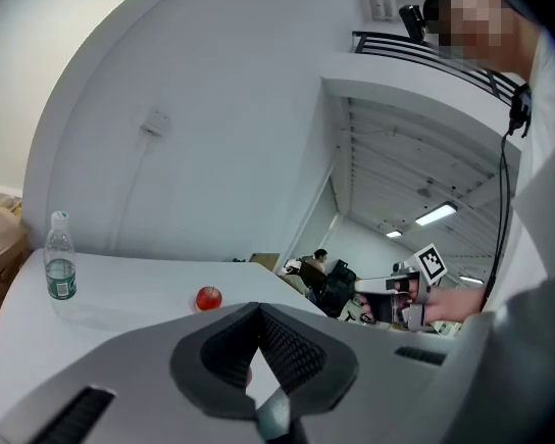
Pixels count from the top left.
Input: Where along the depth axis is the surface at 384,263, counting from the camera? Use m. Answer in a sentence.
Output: Its depth is about 4.44m.
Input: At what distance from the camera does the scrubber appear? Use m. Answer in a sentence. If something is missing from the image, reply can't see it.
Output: can't see it
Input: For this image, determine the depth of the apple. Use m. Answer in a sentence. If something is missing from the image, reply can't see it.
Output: It's 0.39m away.
